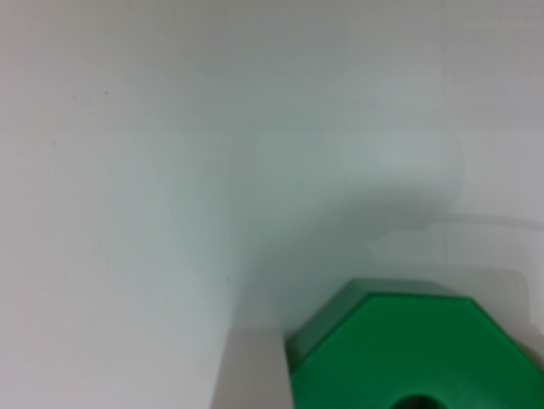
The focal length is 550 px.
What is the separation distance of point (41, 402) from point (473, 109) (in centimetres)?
14.4

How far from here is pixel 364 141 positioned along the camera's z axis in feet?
0.504

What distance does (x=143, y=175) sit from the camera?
153mm

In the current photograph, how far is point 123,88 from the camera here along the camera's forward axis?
0.153 metres

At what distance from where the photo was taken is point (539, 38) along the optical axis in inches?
6.09

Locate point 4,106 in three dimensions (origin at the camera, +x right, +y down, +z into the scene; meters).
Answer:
(-0.074, -0.027, 0.152)

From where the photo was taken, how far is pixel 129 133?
153 mm

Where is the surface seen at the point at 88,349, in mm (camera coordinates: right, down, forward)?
(-50, 40, 152)

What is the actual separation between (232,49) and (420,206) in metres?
0.068

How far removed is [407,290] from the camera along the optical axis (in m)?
0.148

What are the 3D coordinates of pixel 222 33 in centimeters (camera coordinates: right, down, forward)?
(-1.4, -4.8, 15.3)

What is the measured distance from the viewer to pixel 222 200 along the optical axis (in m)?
0.153

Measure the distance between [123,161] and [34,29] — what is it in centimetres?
4.4

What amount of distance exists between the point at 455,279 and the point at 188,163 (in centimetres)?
8.1

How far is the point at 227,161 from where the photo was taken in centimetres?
15.3

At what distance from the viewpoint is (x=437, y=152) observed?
15.4 centimetres

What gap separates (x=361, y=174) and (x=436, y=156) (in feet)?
0.071

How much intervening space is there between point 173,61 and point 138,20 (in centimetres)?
1.5
